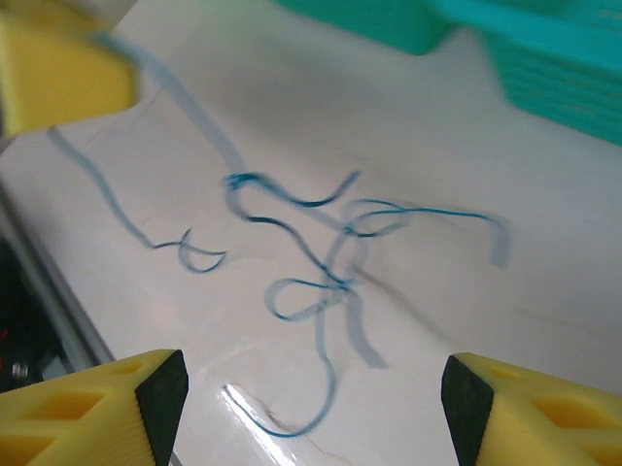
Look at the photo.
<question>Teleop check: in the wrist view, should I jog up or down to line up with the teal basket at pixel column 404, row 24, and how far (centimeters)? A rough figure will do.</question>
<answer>up by 8 centimeters</answer>
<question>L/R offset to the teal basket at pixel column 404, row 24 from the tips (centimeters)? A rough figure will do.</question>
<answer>right by 7 centimeters</answer>
